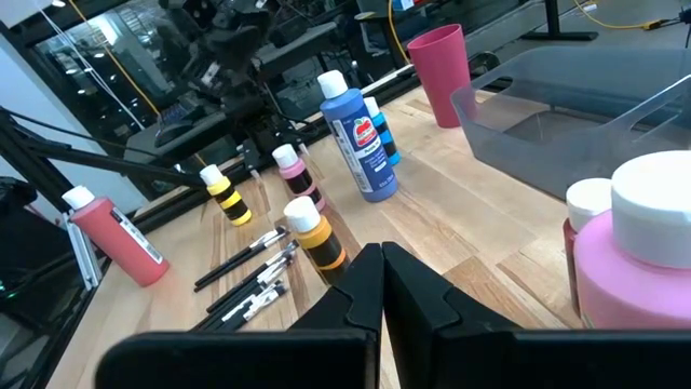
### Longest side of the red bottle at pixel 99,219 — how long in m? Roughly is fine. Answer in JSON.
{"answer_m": 0.16}

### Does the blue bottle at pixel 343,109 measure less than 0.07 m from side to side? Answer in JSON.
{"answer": true}

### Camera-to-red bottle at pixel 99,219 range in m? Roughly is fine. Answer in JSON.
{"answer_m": 0.46}

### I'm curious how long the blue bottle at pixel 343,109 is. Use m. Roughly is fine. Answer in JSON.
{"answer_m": 0.17}

